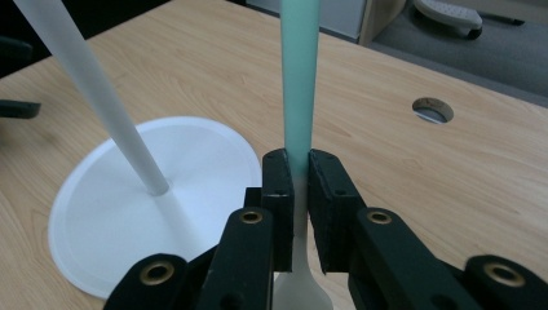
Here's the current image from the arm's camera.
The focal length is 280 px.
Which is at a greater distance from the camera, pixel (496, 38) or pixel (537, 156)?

pixel (496, 38)

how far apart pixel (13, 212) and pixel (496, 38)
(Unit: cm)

204.9

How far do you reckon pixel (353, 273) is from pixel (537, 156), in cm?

35.7

